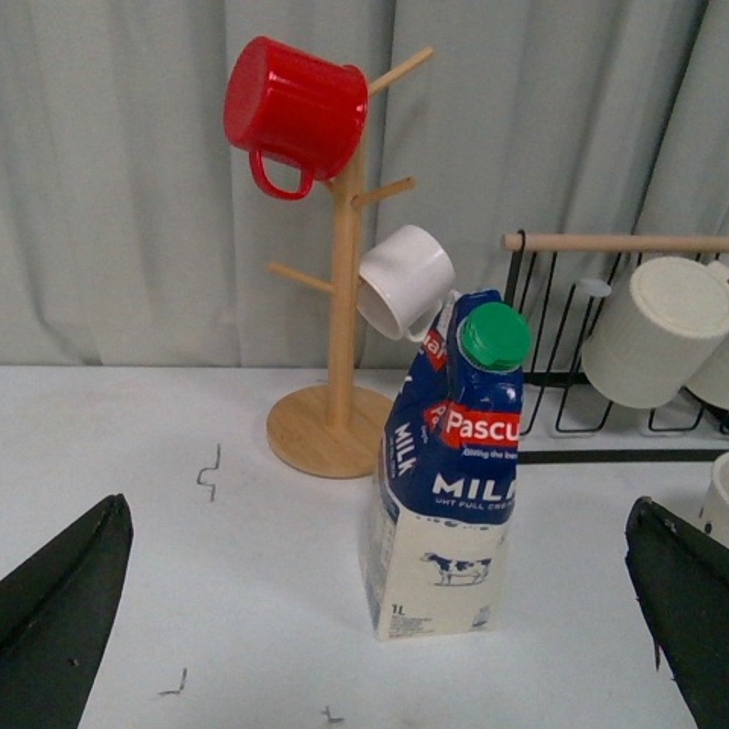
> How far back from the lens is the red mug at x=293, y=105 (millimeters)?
~352 millimeters
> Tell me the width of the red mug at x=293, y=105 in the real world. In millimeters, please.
~88 millimeters
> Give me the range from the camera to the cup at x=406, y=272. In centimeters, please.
~46.4 centimeters
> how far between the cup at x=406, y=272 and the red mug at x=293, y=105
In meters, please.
~0.159 meters
